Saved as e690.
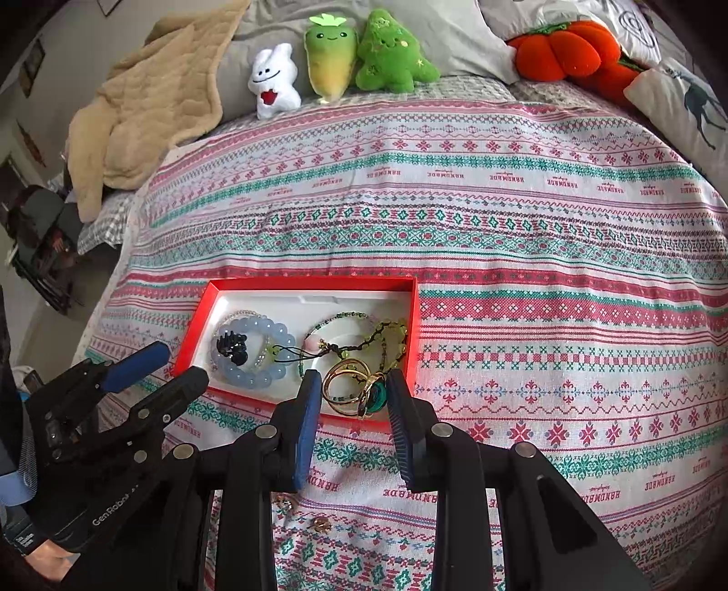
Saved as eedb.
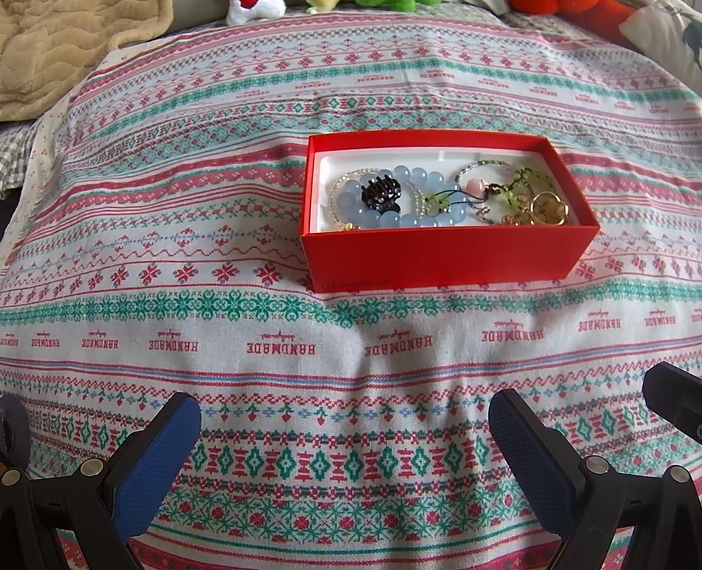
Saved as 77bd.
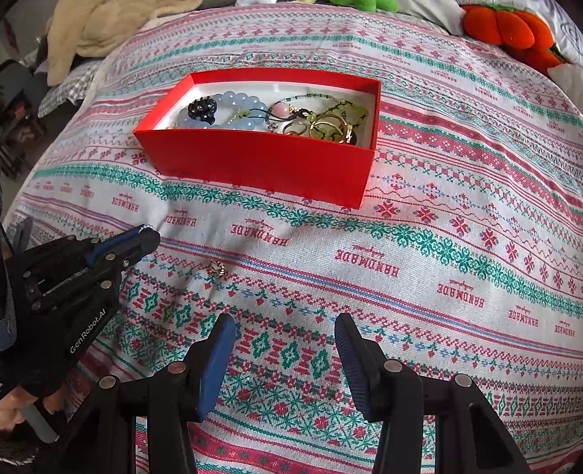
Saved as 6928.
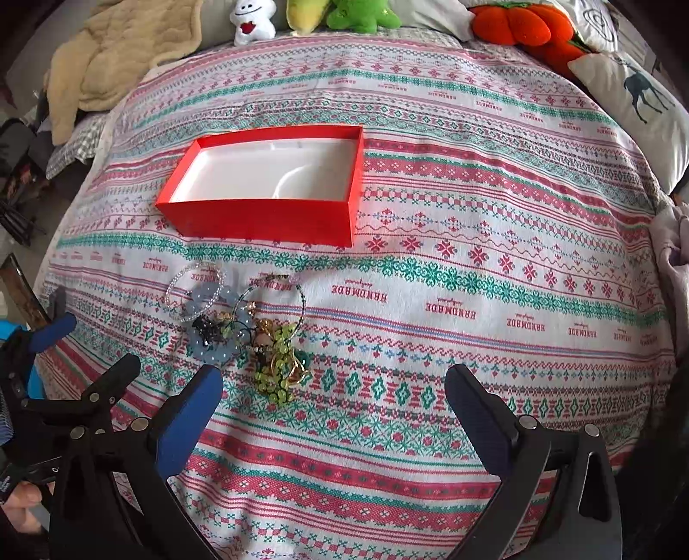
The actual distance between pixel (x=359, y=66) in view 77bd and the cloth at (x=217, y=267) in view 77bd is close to 11.1 in.
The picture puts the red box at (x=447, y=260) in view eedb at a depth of 7.6 in.
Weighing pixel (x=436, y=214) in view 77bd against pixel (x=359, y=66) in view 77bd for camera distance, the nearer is pixel (x=436, y=214) in view 77bd.
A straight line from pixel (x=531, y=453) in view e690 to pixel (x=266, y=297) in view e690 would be 8.1 in long.
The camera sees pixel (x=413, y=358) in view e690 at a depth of 6.4 in.
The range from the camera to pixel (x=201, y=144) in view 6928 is 9.0 in.
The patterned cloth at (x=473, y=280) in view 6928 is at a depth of 7.5 in.
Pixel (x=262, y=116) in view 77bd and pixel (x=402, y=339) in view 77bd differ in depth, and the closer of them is pixel (x=402, y=339) in view 77bd.
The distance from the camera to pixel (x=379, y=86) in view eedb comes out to 13.0 in.
